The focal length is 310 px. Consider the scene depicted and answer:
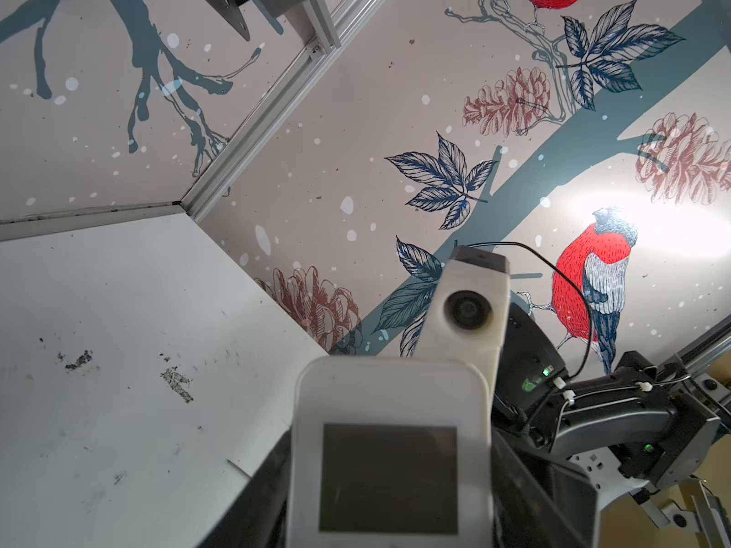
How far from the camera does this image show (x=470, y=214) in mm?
636

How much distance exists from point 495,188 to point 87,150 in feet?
2.131

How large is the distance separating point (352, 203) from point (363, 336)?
0.293 metres

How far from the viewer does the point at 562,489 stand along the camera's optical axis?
0.407 feet

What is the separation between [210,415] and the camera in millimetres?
389

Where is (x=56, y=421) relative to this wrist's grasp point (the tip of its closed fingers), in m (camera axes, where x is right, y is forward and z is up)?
(-0.266, 0.189, -0.068)

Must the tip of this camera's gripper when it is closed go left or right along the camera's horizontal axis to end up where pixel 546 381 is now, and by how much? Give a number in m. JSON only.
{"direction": "right", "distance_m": 0.128}

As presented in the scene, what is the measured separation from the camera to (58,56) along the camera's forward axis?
0.998 feet

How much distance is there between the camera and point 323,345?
0.762 meters

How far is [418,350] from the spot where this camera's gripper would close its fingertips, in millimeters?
29

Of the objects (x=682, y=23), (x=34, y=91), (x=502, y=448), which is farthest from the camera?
(x=682, y=23)

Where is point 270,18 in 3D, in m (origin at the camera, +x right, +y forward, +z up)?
(-0.139, 0.459, 0.354)

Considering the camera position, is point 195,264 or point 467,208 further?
point 467,208

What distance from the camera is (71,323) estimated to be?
344 mm

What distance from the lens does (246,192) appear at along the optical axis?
2.243 ft

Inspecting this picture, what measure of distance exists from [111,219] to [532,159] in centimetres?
73.7

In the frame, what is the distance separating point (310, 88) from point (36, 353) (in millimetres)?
548

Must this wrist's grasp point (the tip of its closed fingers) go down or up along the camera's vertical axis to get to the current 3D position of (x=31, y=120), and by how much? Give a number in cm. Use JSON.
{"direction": "up", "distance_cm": 19.3}

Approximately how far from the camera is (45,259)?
0.367 m

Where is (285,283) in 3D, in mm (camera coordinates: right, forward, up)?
(-182, 729, -19)

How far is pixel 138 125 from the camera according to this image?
1.430 ft

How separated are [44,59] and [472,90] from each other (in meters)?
0.590

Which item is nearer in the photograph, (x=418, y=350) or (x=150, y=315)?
(x=418, y=350)

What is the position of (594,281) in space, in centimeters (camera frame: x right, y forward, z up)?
(51.1, 64.7, -1.4)

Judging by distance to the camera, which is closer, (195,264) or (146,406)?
(146,406)

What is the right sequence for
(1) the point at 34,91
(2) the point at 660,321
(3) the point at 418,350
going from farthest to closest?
(2) the point at 660,321, (1) the point at 34,91, (3) the point at 418,350

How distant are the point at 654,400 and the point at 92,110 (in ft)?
2.216
